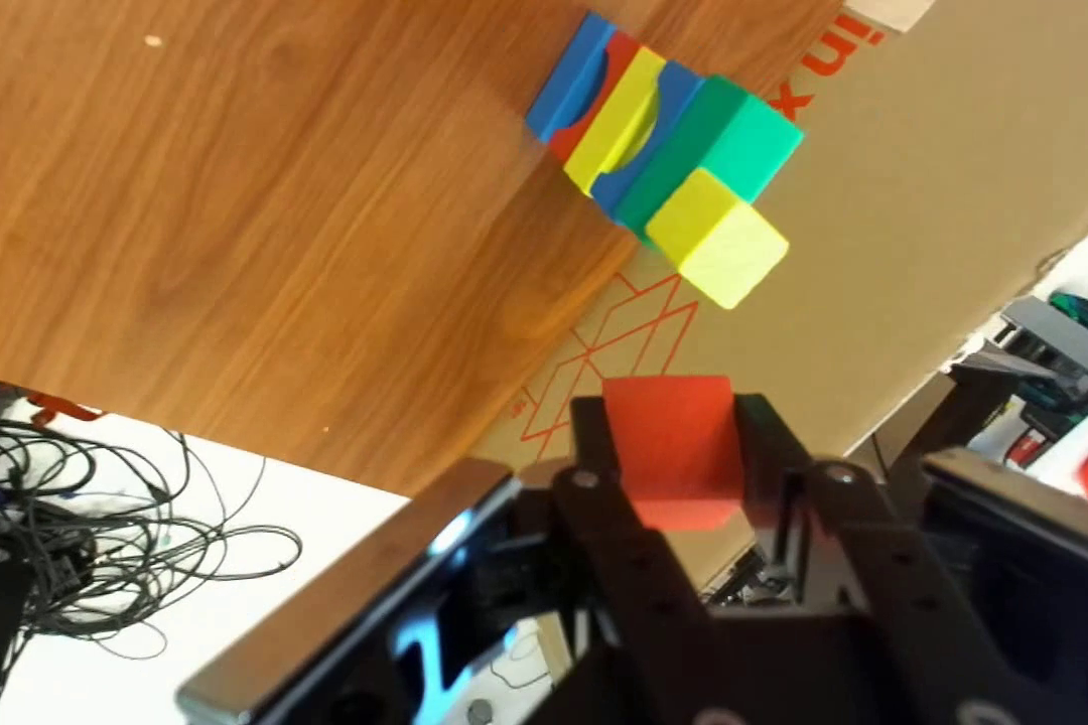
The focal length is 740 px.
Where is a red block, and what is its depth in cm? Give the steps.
Position in the image: (675, 443)
Edges: (665, 376), (685, 531)
Span in pixels = √((685 − 665)² + (531 − 376)²) = 156 px
True span ≈ 3.5 cm
Depth = focal length × true span ÷ span in pixels = 740 × 3.5 ÷ 156 = 16.6 cm
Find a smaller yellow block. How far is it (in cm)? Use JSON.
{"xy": [714, 242], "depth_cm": 23.9}
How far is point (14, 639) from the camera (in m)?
1.194
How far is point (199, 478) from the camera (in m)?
1.375
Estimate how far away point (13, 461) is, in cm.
122.0
